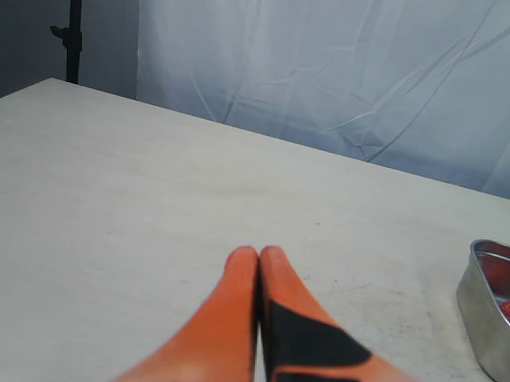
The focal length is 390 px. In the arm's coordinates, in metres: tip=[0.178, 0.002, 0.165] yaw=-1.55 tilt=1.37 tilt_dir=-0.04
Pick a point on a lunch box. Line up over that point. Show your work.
Lunch box: pixel (482, 318)
Where the gripper would land: below the picture
Error right in the picture ≈ 0.248 m
Error up in the picture ≈ 0.143 m
Picture right, in the arm's axes = (cos(yaw), sin(yaw)) = (cos(-1.55), sin(-1.55)) = (0.021, -1.000)
Picture up, in the arm's axes = (-sin(yaw), cos(yaw)) = (1.000, 0.021)
Move = error right × picture right + error up × picture up = 0.248 × (0.021, -1.000) + 0.143 × (1.000, 0.021) = (0.148, -0.245) m
New position = tip + move = (0.178, 0.002) + (0.148, -0.245) = (0.326, -0.243) m
Distance to move = √(0.148² + (-0.245)²) = 0.286 m
Lined up before the move (within 0.02 m)? 0.286 ≥ 0.02, so no
